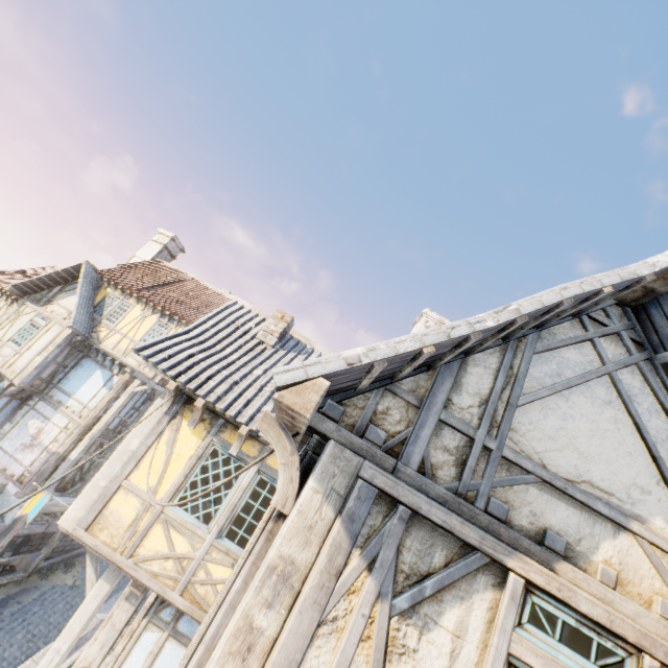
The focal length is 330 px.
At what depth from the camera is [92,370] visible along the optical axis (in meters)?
15.6

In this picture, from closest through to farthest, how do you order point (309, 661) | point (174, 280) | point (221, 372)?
point (309, 661), point (221, 372), point (174, 280)

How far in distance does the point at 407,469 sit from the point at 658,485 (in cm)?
225

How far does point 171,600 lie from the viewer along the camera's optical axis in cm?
559

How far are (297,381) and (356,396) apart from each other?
3.31ft

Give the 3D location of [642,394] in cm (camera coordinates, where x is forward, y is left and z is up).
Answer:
(321, -296, -58)

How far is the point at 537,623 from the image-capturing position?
7.48 feet

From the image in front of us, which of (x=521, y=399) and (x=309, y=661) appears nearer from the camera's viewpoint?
(x=309, y=661)

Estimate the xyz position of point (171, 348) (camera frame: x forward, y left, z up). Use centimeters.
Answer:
(720, 350, -30)

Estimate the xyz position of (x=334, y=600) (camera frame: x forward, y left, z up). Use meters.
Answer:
(2.15, 0.00, -1.72)

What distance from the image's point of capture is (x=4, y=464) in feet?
45.1

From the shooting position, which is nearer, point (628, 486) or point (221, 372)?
point (628, 486)

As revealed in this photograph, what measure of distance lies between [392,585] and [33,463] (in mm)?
17550

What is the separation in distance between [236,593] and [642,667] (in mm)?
2793

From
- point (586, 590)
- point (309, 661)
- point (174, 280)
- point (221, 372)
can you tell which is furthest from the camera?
point (174, 280)

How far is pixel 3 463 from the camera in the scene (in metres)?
13.8

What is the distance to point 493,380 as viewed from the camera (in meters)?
3.05

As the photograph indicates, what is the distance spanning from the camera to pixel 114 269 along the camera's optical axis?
17578mm

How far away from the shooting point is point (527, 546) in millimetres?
2512

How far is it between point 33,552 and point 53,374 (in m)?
7.70

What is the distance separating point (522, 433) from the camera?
2896 millimetres

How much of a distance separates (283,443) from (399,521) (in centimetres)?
100
